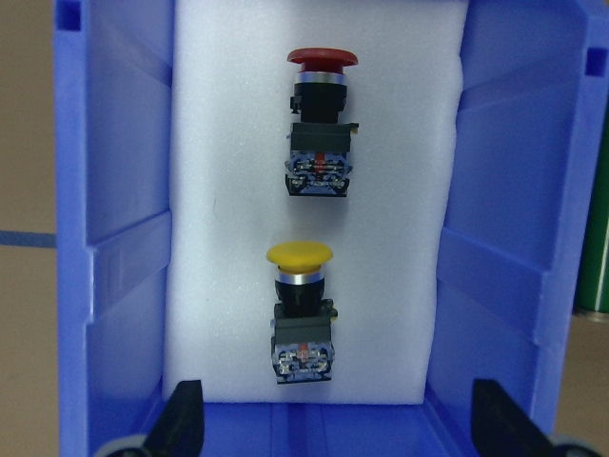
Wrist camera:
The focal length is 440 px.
What's the camera's distance to the point at 271,407?
1: 0.606 m
2: 0.286 m
3: 0.134 m
4: 0.063 m

2: 0.286 m

Depth-wise, the point at 585,342 or the point at 39,139: which comes first?
1: the point at 39,139
2: the point at 585,342

1: the point at 39,139

Now find how far the point at 364,104 is from the point at 145,83.
1: 0.124 m
2: 0.056 m

1: 0.124 m

Which object, the point at 422,351 or the point at 145,83, has more distance to the camera?
1: the point at 422,351
2: the point at 145,83

1: the point at 422,351

Guess how far the point at 364,104 is from the lens.
1: 0.096 m
2: 0.159 m
3: 0.058 m
4: 0.264 m

4: 0.264 m

what is distance of the point at 454,342 to the camera
1: 0.255 m
2: 0.396 m

1: 0.255 m

Calculate the distance from the point at 271,407 to the point at 39,139.
1: 0.230 m
2: 0.649 m
3: 0.325 m
4: 0.459 m

1: 0.230 m

What's the as-the-crow-flies distance from the point at 422,351 to the point at 454,342?
1: 0.023 m
2: 0.060 m
3: 0.014 m
4: 0.037 m

4: 0.037 m

